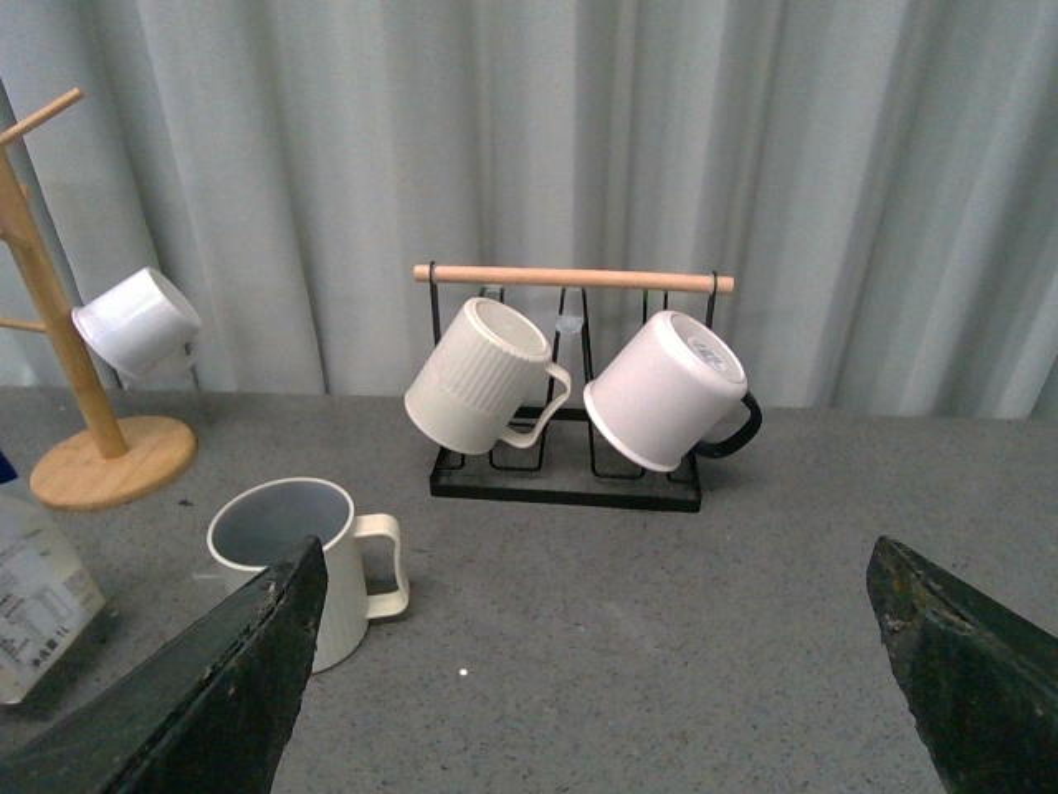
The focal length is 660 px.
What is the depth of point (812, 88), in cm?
55.6
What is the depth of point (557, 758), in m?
0.36
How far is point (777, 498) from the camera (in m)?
0.56
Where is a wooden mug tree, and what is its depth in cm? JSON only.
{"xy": [116, 462], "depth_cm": 58.6}
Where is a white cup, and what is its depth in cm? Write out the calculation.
Location: (673, 381)
Edge pixels: (625, 454), (730, 349)
Span in pixels = √((730 − 625)² + (454 − 349)²) = 148 px
Real span ≈ 11.1 cm
Distance from the camera = focal length × real span / span in pixels = 660 × 11.1 / 148 = 49.5 cm
